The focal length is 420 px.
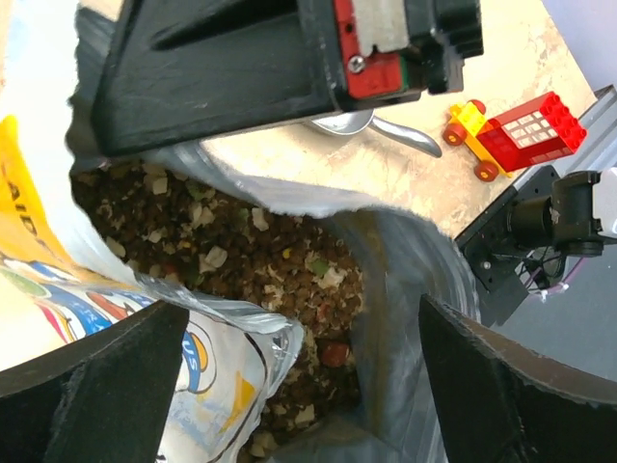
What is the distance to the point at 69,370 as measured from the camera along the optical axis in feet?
0.266

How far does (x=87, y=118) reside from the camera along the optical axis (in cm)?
11.2

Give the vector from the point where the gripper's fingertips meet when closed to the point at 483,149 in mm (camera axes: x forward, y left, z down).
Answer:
(360, -221, -127)

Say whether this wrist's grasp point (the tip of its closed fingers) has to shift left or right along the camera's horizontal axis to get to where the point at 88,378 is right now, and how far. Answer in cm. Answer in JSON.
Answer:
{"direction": "left", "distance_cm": 4.3}

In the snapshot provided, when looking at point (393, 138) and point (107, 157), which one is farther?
point (393, 138)

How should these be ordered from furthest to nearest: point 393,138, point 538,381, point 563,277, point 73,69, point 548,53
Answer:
point 548,53
point 563,277
point 393,138
point 73,69
point 538,381

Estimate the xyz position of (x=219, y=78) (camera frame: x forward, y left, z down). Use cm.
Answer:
(9.3, 2.0, -3.4)

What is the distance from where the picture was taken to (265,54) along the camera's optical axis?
0.086 metres

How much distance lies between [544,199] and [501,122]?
0.353 feet

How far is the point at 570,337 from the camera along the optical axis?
1.800ft

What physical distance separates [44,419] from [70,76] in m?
0.076

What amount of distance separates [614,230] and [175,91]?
0.429 meters

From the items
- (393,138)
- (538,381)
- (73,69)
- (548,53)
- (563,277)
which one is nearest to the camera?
(538,381)

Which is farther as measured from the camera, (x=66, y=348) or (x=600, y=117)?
(x=600, y=117)

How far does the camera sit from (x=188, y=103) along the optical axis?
98 mm

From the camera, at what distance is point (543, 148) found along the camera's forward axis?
17.43 inches

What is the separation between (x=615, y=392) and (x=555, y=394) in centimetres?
1.2

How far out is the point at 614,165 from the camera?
0.611 m

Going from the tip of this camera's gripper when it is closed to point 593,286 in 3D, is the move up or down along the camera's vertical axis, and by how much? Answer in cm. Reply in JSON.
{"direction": "down", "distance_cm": 5.4}

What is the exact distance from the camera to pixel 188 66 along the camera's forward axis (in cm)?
9.6

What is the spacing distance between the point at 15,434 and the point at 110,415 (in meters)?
0.030

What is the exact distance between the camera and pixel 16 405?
0.066 meters

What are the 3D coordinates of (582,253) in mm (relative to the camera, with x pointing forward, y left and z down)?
(422, -290, 23)

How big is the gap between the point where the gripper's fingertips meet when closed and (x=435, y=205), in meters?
0.396

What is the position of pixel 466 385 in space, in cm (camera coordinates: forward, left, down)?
(10.0, -3.9, 3.8)

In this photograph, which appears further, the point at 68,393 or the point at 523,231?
the point at 523,231

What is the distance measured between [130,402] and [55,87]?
7.9 cm
